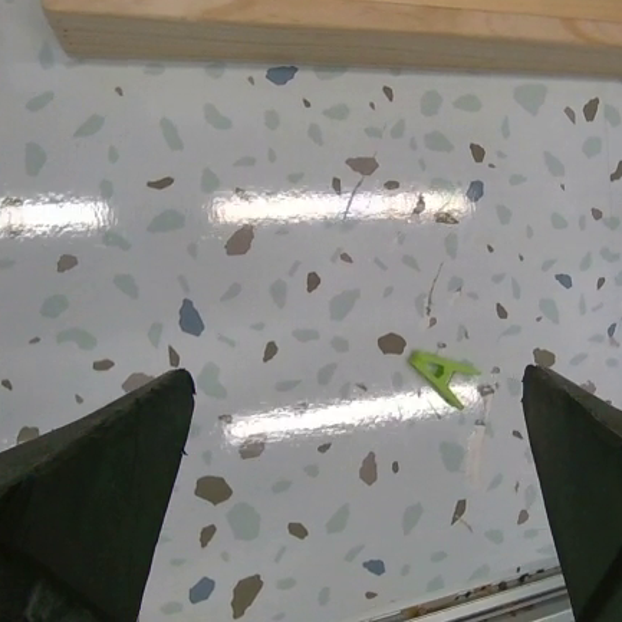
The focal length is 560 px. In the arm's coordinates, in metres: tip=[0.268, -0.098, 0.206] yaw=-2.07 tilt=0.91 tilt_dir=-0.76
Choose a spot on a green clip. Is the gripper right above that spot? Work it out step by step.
Green clip: at (435, 369)
Spot straight below the gripper: (266, 330)
Error right in the image ≈ 0.110 m
Error up in the image ≈ -0.028 m
Image right, in the arm's axes = (cos(yaw), sin(yaw)) = (cos(-2.07), sin(-2.07)) = (-0.479, -0.878)
Image up, in the arm's axes = (-sin(yaw), cos(yaw)) = (0.878, -0.479)
Move = error right × image right + error up × image up = 0.110 × (-0.479, -0.878) + (-0.028) × (0.878, -0.479) = (-0.077, -0.083) m
Target = tip + move = (0.268, -0.098) + (-0.077, -0.083) = (0.191, -0.181) m
Length of the move = √((-0.077)² + (-0.083)²) = 0.113 m
Lined up (within 0.02 m)? 0.113 ≥ 0.02, so no
